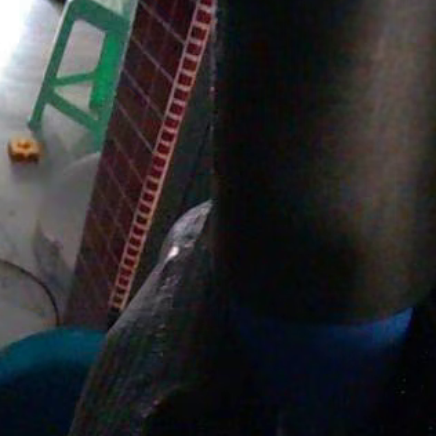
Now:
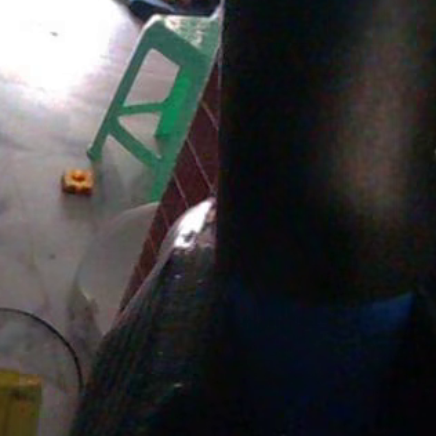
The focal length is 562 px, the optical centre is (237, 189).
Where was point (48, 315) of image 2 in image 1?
[18, 259]
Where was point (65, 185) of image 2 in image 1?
[13, 153]
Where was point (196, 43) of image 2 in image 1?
[117, 10]
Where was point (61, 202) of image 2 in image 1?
[11, 167]
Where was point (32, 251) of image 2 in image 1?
out of view
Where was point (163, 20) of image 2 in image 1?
out of view
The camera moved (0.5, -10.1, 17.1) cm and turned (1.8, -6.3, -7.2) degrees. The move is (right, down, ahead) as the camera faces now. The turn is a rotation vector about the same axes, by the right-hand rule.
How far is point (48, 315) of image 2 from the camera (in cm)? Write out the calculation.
Same point in image 1: (18, 259)
Lens distortion: small
Corrected for the turn = (18, 259) rotated by (-1.8, 6.3, 7.2) degrees = (78, 251)
Disparity in y = 251 - 315 = -64 px
Pixels from centre = 251 - 189 = 62 px
Depth = (focal length × move down - pixels from centre × move ahead) / disparity = (562 × (-10.1) - 62 × 17.1) / (-64) = (-5676.2 - 1060.2) / (-64) = -6736.4 / (-64) = 105.3 cm
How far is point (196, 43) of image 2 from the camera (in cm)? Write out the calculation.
Same point in image 1: (117, 10)
Lens distortion: small
Corrected for the turn = (117, 10) rotated by (-1.8, 6.3, 7.2) degrees = (203, 22)
Disparity in y = 22 - 43 = -21 px
Pixels from centre = 22 - 189 = -167 px
Depth = (focal length × move down - pixels from centre × move ahead) / disparity = (562 × (-10.1) - (-167) × 17.1) / (-21) = (-5676.2 - (-2855.7)) / (-21) = -2820.5 / (-21) = 134.3 cm
